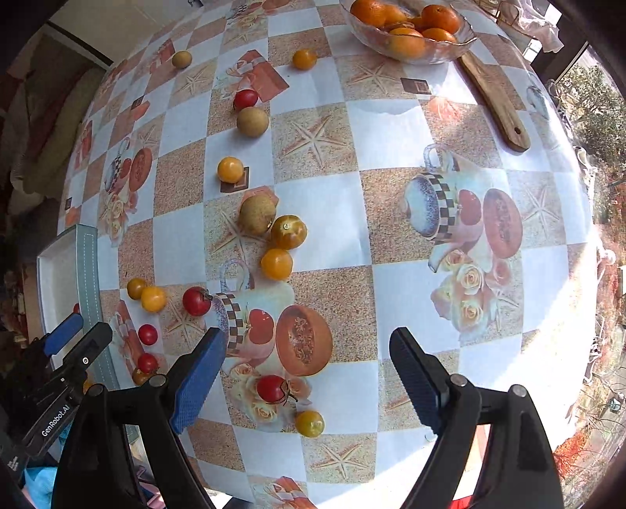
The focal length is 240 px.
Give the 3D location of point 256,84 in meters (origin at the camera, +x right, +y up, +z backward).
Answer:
(-0.048, 0.174, -0.177)

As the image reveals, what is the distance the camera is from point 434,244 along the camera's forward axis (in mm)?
148

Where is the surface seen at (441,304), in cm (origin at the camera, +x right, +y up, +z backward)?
(9.3, -2.6, -14.7)

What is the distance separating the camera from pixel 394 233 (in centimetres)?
15.4

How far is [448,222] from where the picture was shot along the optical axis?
0.480 feet

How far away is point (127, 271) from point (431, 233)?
28.3 cm

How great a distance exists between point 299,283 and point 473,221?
0.445ft

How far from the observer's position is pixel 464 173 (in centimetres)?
14.3

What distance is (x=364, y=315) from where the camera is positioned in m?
0.158

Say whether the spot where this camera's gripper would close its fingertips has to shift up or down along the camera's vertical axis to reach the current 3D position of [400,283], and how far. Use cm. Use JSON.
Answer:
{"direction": "up", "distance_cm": 2.6}

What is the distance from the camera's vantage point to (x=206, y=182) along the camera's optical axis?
184 mm

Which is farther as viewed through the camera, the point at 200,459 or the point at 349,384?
the point at 200,459

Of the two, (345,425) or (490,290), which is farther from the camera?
(345,425)

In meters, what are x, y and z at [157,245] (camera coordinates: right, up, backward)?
(-0.141, 0.021, -0.195)

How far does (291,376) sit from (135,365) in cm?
18.6

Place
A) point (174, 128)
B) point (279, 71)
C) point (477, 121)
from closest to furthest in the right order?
point (477, 121)
point (279, 71)
point (174, 128)

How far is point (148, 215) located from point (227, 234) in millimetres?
102

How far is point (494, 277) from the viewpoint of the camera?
5.43 inches

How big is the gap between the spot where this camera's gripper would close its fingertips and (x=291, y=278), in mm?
50

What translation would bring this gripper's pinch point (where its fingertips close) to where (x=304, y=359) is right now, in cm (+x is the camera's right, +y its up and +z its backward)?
(-0.3, -3.0, -3.7)

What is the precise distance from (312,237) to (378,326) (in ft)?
0.249

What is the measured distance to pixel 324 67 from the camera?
0.541 feet

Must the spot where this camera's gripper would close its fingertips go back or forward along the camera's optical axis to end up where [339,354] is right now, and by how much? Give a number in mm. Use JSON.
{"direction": "forward", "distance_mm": 32}

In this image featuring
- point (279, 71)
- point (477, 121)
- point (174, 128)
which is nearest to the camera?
point (477, 121)

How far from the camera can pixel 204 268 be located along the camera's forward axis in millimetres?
183

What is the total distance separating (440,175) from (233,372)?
221mm
